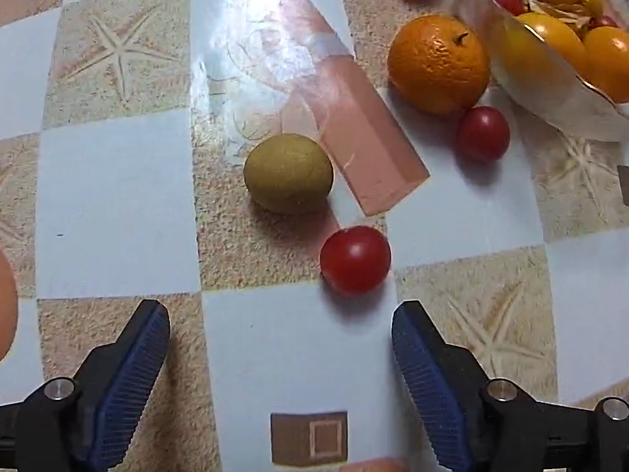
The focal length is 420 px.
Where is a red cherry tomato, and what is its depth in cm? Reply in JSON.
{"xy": [354, 256], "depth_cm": 11.8}
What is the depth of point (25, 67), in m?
0.156
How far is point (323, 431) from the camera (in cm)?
12.1
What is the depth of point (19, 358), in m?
0.127
